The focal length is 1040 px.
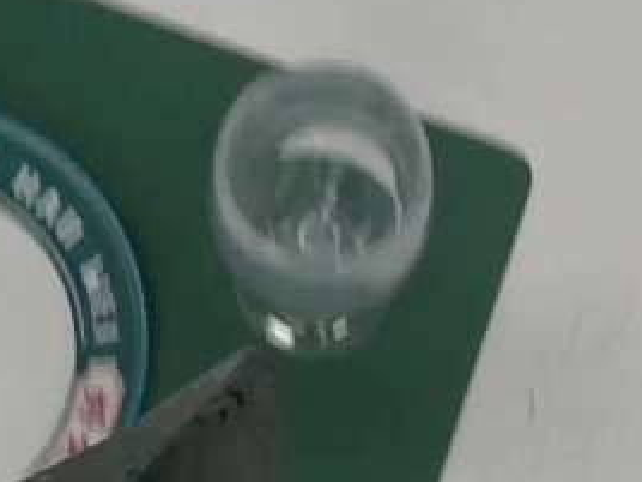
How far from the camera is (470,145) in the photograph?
480 millimetres

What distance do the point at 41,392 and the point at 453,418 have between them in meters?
0.171

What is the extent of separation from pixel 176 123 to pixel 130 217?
0.047 meters

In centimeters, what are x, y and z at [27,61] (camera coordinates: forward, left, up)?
(48.1, 12.6, 7.9)

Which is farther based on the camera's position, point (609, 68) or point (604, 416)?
point (609, 68)

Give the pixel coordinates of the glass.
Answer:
(319,207)

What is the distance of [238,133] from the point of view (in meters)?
0.285

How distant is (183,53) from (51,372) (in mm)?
152

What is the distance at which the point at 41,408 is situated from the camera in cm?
43.6

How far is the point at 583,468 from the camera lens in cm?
45.0

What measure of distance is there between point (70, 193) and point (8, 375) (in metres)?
0.077

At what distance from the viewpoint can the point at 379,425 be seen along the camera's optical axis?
45.2cm

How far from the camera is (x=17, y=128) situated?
0.446 meters

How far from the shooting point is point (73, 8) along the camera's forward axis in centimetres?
48.8

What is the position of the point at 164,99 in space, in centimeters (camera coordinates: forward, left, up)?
(48.0, 6.8, 6.3)

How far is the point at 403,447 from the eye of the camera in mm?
450
